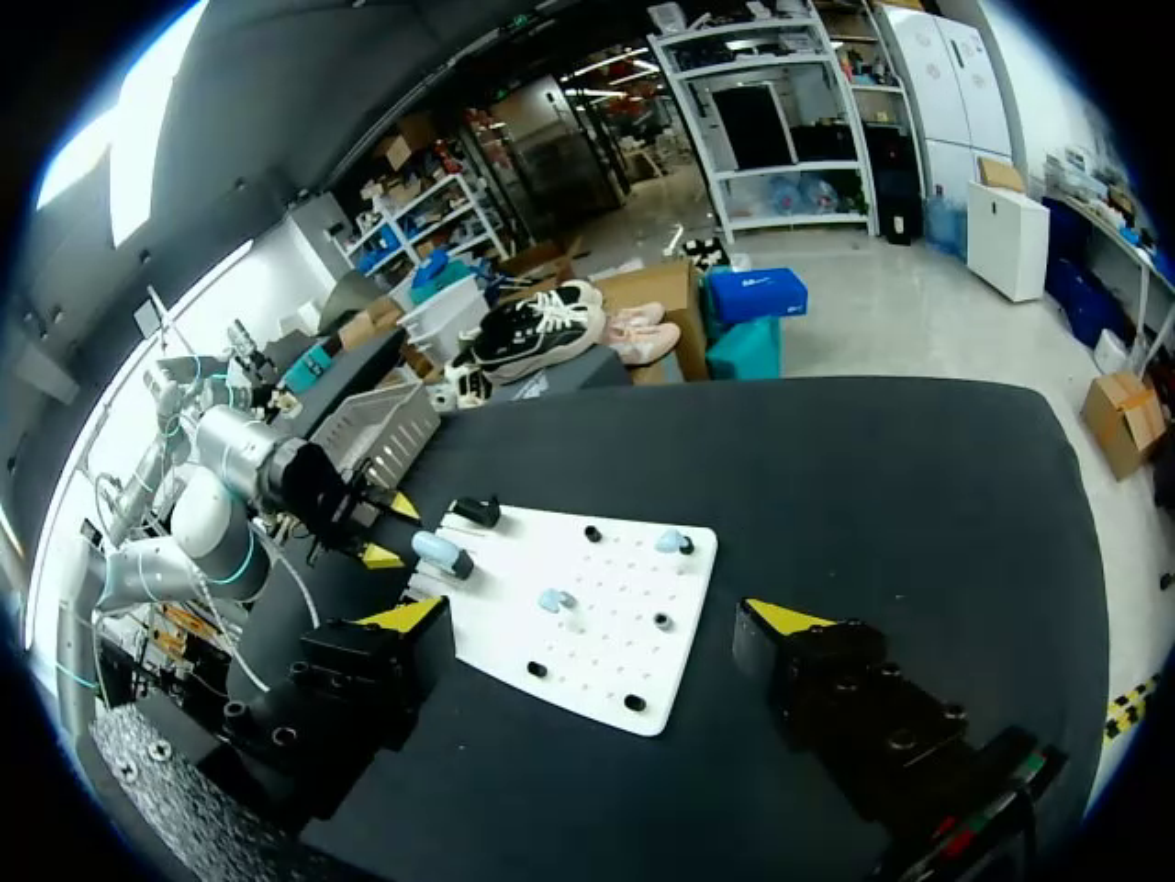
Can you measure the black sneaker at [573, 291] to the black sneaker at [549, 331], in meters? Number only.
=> 0.146
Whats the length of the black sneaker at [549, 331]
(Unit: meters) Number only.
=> 0.279
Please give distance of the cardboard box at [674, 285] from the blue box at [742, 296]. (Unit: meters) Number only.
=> 0.239
